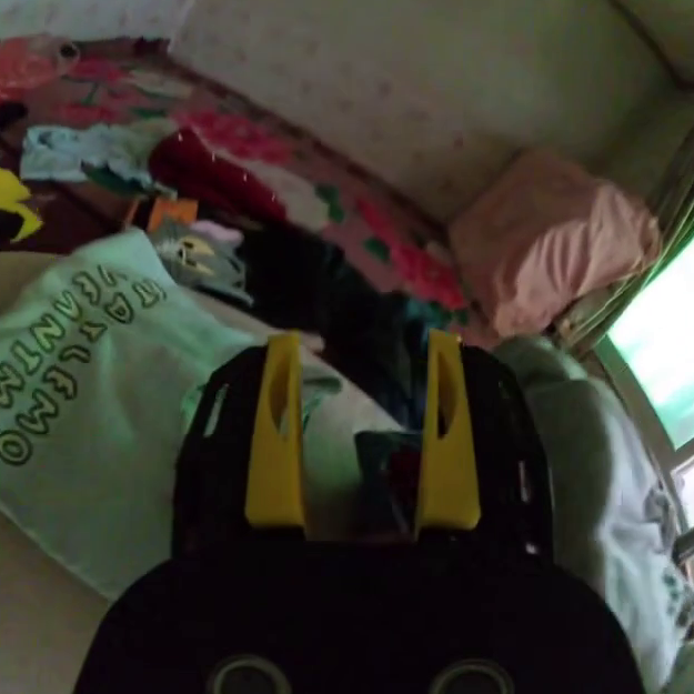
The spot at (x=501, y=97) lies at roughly 1.20 m from the camera.
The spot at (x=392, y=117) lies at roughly 1.42 m from the camera.
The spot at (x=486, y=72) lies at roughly 1.14 m from the camera.
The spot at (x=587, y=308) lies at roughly 1.01 m from the camera.
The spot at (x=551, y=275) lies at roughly 1.01 m from the camera.
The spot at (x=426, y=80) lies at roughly 1.25 m from the camera.
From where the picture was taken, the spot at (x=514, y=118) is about 1.25 m away.
